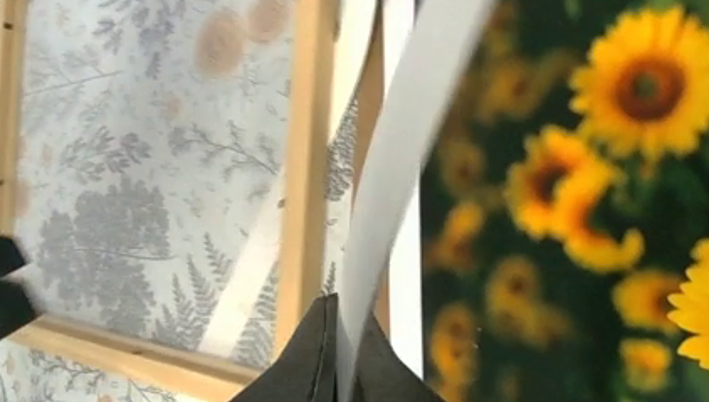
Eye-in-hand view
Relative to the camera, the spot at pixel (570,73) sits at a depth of 29cm.
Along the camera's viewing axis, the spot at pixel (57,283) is 51cm out.
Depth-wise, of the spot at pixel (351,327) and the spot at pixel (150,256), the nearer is the spot at pixel (351,327).
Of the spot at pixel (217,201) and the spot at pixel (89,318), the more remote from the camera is the spot at pixel (89,318).
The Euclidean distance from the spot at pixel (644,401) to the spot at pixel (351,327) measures 19cm.
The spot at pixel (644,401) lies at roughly 27cm from the camera.
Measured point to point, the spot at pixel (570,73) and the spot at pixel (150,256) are 28cm apart.
